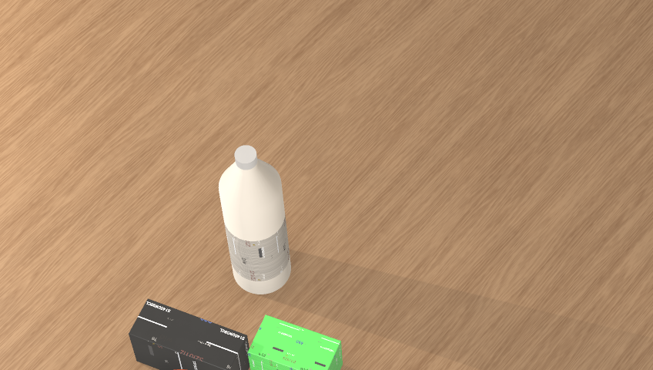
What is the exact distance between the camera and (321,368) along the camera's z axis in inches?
92.22

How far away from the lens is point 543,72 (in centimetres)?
269.7

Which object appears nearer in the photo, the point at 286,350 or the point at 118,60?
the point at 286,350

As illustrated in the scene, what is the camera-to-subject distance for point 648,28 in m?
2.736

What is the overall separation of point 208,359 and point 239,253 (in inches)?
6.49

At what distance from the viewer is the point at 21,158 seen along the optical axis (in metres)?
2.646

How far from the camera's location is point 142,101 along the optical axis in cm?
269.7

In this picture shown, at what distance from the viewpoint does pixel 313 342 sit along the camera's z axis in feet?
7.758

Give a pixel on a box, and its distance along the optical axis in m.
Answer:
[185, 341], 2.359 m

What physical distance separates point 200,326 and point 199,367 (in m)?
0.058

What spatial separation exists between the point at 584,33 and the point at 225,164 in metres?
0.631

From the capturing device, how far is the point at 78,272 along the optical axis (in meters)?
2.529

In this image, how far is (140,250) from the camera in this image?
2.546 meters

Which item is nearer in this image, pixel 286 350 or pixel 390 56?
pixel 286 350

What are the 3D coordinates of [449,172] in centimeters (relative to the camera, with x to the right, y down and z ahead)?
(19.1, -2.0, 260.0)

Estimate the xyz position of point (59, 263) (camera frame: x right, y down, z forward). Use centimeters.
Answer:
(-40.6, 11.9, 253.9)

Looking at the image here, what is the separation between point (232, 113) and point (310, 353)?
493mm
